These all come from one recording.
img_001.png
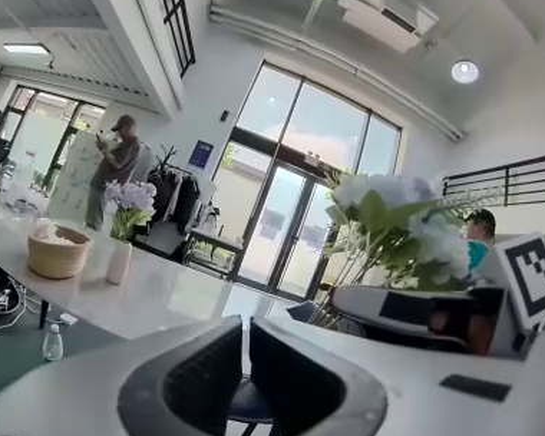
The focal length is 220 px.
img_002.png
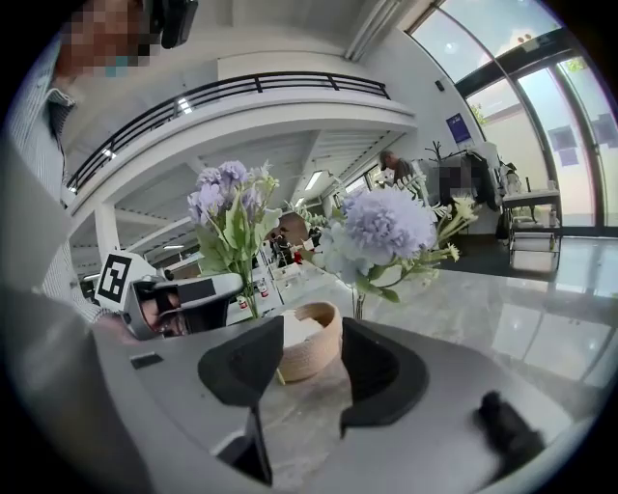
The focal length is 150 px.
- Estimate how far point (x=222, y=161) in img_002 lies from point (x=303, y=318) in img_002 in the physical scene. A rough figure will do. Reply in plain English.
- From point (x=303, y=318) in img_002 to point (x=222, y=161) in img_002 it is 9 ft.
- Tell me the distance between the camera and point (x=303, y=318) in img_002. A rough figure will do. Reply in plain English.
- The scene depth at point (x=303, y=318) in img_002 is 1 ft.
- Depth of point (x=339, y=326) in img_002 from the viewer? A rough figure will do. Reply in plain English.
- Looking through the camera, point (x=339, y=326) in img_002 is about 1 ft away.
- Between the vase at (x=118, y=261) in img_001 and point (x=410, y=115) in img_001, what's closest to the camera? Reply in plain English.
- Of the vase at (x=118, y=261) in img_001 and point (x=410, y=115) in img_001, the lower depth value goes to the vase at (x=118, y=261) in img_001.
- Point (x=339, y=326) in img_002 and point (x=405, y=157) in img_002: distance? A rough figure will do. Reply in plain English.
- The direct distance between point (x=339, y=326) in img_002 and point (x=405, y=157) in img_002 works out to 12 ft.
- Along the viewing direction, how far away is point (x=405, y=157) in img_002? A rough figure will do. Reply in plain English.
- Along the camera's viewing axis, point (x=405, y=157) in img_002 is 8 ft out.
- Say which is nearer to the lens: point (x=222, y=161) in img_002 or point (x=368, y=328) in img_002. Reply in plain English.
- Between point (x=222, y=161) in img_002 and point (x=368, y=328) in img_002, the one closer to the camera is point (x=368, y=328) in img_002.
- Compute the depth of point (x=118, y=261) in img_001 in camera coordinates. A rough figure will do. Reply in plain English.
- The camera is separated from point (x=118, y=261) in img_001 by 2 ft.
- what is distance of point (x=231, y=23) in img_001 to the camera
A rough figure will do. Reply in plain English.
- The distance from the camera to point (x=231, y=23) in img_001 is 11 ft.
